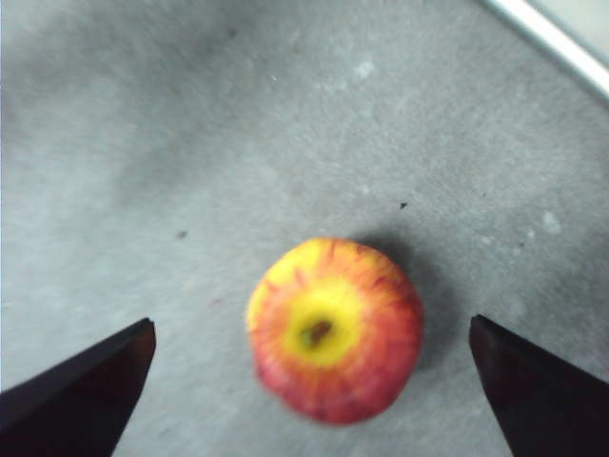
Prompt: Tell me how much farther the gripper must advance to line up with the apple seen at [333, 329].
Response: 2.7 centimetres

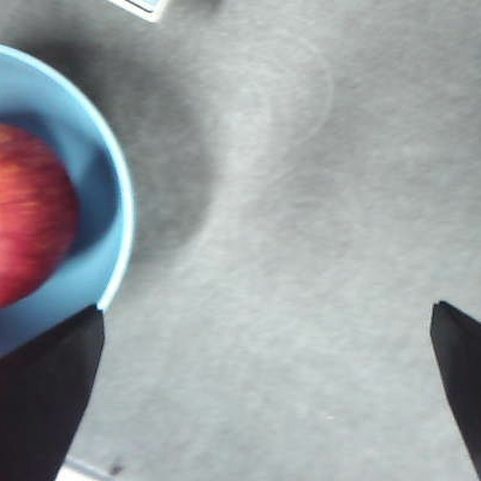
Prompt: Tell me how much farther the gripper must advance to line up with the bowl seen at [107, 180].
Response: 11.4 centimetres

